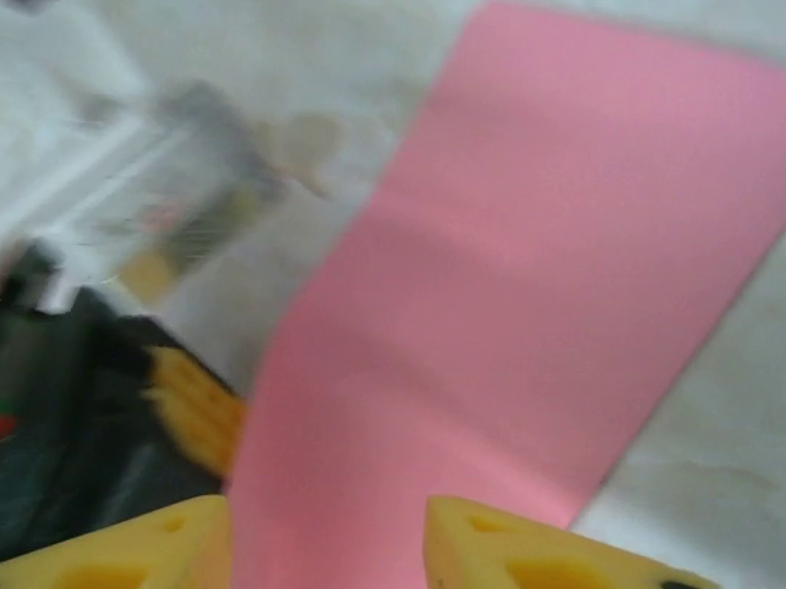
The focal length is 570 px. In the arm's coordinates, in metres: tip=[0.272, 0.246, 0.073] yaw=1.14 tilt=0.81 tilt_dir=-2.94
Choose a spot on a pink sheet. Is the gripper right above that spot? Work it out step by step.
Pink sheet: at (580, 199)
Going straight down, the gripper lands at: (464, 478)
Gap right in the picture ≈ 0.034 m
Gap up in the picture ≈ 0.070 m
Picture right, in the arm's axes = (cos(yaw), sin(yaw)) = (cos(1.14), sin(1.14)) = (0.418, 0.909)
Picture up, in the arm's axes = (-sin(yaw), cos(yaw)) = (-0.909, 0.418)
Move = gap right * picture right + gap up * picture up = 0.034 * (0.418, 0.909) + 0.070 * (-0.909, 0.418) = (-0.049, 0.060) m
New position = tip + move = (0.272, 0.246) + (-0.049, 0.060) = (0.223, 0.306) m
Distance to move = sqrt((-0.049)^2 + 0.060^2) = 0.077 m
Lined up (within 0.02 m)? 0.077 >= 0.02, so no
